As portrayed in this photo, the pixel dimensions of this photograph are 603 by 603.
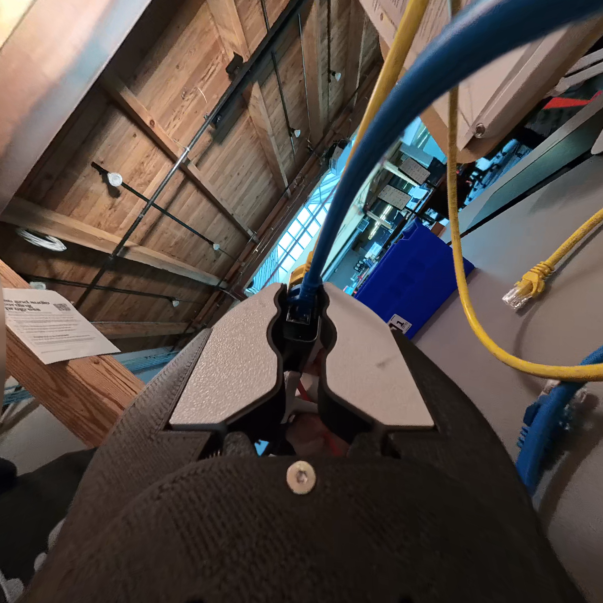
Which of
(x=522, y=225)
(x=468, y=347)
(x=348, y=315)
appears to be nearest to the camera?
(x=348, y=315)

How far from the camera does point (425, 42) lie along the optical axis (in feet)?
0.919

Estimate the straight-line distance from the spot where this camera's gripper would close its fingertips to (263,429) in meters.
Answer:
0.085

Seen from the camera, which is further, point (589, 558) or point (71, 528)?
point (589, 558)

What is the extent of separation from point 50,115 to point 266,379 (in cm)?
182.7

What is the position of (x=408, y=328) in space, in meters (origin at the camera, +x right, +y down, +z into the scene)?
(0.160, 0.041, 0.378)

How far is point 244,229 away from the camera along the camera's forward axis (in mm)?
4863

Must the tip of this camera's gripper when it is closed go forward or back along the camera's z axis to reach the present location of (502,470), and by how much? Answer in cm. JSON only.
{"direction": "back", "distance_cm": 9.0}

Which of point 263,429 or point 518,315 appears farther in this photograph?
point 518,315

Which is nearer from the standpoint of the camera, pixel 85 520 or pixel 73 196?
pixel 85 520

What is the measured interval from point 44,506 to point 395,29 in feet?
2.218

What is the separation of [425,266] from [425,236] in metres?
0.041

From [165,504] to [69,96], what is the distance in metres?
1.817

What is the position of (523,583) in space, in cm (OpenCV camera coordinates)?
(3.4, 4.3, 3.8)

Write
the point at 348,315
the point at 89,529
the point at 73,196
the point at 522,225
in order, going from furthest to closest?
the point at 73,196 > the point at 522,225 > the point at 348,315 > the point at 89,529

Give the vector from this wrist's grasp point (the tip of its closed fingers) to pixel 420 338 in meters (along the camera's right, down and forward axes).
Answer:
(0.164, 0.059, 0.207)

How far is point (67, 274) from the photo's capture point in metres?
2.793

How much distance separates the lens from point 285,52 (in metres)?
3.458

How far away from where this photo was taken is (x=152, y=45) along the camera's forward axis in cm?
218.4

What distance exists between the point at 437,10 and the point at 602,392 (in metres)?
0.361

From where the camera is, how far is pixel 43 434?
285.4 centimetres

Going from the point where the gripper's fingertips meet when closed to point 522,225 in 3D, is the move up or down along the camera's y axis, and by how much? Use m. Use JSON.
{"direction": "up", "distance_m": 0.080}

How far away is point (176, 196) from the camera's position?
134.26 inches

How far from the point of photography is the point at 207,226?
4335 millimetres

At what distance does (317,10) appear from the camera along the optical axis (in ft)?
10.215

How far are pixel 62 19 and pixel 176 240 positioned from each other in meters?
2.758

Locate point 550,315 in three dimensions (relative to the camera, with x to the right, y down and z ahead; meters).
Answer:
(0.165, 0.009, 0.167)
